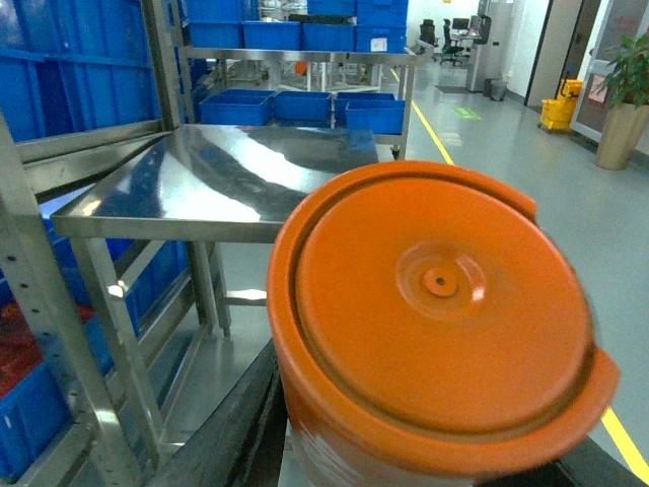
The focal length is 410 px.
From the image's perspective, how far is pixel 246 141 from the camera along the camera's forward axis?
1028 mm

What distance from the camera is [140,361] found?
0.836 m

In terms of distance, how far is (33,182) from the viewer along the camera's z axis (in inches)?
23.95

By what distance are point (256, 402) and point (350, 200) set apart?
1.53 inches

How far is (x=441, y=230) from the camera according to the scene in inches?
2.54

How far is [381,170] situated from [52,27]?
99.2cm

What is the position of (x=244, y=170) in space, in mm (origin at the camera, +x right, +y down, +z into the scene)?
(-181, -170, 849)

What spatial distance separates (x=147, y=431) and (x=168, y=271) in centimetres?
59.3

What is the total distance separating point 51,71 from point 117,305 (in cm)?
49.2

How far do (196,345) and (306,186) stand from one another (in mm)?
872

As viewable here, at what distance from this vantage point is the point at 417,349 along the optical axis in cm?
6.2

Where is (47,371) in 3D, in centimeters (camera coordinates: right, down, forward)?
(-51.7, 21.7, 73.6)

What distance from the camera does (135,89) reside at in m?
1.039

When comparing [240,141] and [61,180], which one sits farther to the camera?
[240,141]

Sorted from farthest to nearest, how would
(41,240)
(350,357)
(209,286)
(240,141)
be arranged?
1. (209,286)
2. (240,141)
3. (41,240)
4. (350,357)

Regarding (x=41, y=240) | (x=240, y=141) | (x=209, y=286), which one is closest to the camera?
(x=41, y=240)

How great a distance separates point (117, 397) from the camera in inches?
38.71

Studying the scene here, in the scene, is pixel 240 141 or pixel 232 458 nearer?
pixel 232 458

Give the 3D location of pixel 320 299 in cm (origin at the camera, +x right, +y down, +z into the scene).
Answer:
(-0.2, 0.7, 6.2)

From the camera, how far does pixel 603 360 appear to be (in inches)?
2.51

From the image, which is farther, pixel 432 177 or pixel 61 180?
pixel 61 180

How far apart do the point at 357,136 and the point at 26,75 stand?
0.722 m

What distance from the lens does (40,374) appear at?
0.720 m
